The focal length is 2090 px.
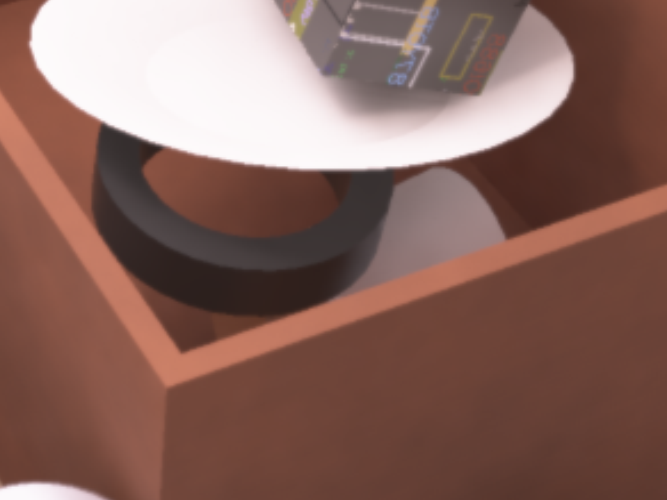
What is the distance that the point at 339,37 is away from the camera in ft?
2.306

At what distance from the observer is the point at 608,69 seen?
0.791 metres

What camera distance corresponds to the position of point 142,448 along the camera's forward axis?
23.63 inches

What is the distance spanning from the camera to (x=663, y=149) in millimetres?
776
